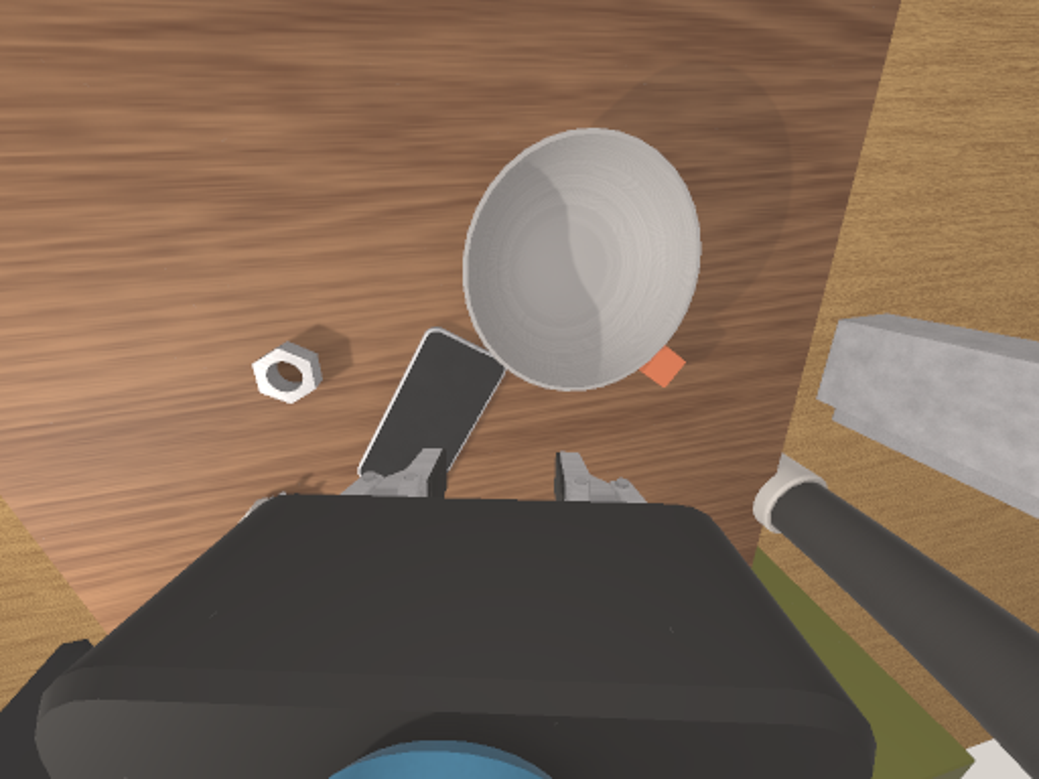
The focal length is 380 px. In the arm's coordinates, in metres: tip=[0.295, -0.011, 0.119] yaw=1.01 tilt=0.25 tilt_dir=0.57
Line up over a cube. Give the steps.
Cube: pixel (662, 366)
Spot straight below the gripper: (469, 356)
Offset right in the picture ≈ 0.169 m
Offset up in the picture ≈ -0.011 m
Picture right, in the arm's axes = (cos(yaw), sin(yaw)) = (cos(1.01), sin(1.01)) = (0.532, 0.847)
Picture up, in the arm's axes = (-sin(yaw), cos(yaw)) = (-0.847, 0.532)
Move = offset right · picture right + offset up · picture up = 0.169 · (0.532, 0.847) + (-0.011) · (-0.847, 0.532) = (0.099, 0.137) m
Goal = tip + move = (0.295, -0.011) + (0.099, 0.137) = (0.394, 0.126) m
Distance to move = √(0.099² + 0.137²) = 0.169 m
Lined up to begin with (within 0.02 m)? 0.169 ≥ 0.02, so no
